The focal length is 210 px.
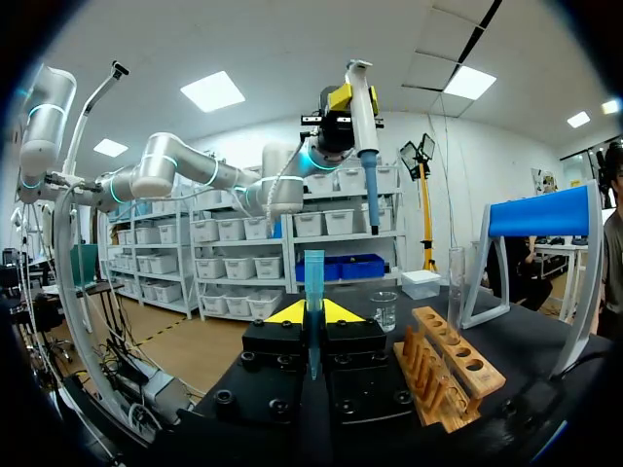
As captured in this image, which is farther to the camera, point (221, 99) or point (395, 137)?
point (395, 137)

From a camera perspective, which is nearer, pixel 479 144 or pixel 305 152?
pixel 305 152

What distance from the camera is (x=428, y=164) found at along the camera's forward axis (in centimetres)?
235.4

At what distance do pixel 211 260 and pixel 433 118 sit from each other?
11.564 ft

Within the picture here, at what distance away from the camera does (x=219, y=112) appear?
2.191 meters

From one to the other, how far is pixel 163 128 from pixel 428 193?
152.98 inches

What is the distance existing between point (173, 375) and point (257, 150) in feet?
8.964

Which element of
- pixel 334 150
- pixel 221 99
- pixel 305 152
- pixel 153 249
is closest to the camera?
pixel 334 150

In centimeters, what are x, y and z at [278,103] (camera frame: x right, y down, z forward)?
(-46.5, -157.1, 222.3)

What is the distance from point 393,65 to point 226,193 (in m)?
2.302

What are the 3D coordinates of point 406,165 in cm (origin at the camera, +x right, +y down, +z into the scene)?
(100.8, -69.3, 205.6)

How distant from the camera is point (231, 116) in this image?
234.1 centimetres

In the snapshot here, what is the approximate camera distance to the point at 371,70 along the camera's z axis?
164.2cm

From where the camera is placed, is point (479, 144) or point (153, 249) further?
point (153, 249)

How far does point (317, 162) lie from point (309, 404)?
0.447 m

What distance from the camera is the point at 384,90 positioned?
199.3 centimetres

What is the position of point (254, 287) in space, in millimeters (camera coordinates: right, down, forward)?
(-741, 719, 2341)

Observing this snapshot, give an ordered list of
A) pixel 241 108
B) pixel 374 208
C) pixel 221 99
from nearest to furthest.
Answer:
pixel 374 208, pixel 221 99, pixel 241 108

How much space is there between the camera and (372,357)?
0.068 meters

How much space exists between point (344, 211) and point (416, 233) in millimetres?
1079

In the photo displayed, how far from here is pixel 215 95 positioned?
1.779 meters

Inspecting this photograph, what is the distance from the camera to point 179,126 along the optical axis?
7.429 ft

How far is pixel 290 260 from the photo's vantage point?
6.493 ft
